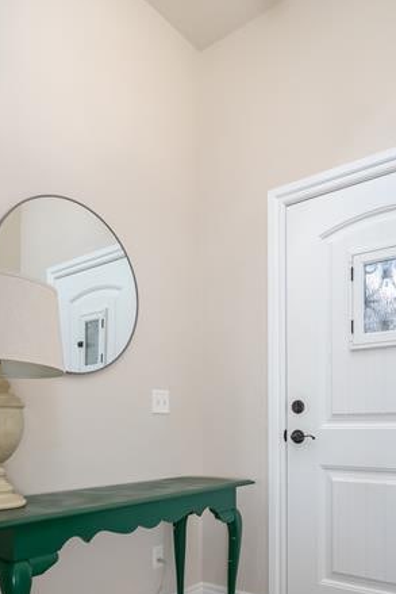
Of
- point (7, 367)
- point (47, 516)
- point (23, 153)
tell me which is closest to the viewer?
point (47, 516)

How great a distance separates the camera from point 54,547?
141cm

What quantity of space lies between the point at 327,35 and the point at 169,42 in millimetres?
811

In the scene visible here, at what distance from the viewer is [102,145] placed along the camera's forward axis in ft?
7.80

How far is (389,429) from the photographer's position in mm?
2108

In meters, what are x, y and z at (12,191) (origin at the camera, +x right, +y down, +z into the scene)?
(-0.68, -0.38, 1.96)

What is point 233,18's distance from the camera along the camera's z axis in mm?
2865

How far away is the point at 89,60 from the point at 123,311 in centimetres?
109

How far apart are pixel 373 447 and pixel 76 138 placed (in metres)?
1.78

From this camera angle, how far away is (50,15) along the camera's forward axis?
224cm

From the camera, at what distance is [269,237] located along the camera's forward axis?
258 cm

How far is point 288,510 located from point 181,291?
119 cm

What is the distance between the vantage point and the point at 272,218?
8.49 feet

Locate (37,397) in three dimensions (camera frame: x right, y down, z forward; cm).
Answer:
(-60, 37, 188)

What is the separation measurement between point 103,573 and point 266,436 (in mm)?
946

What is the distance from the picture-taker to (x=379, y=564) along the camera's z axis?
6.65 feet

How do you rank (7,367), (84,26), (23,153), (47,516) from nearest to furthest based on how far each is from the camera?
(47,516), (7,367), (23,153), (84,26)

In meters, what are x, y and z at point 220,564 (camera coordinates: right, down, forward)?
(0.11, 1.33, 2.44)

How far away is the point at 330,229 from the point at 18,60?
144cm

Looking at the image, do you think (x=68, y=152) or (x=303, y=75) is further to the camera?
(x=303, y=75)

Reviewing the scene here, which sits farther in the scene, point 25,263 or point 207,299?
point 207,299

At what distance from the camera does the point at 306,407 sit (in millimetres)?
2342

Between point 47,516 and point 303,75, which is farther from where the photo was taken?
point 303,75
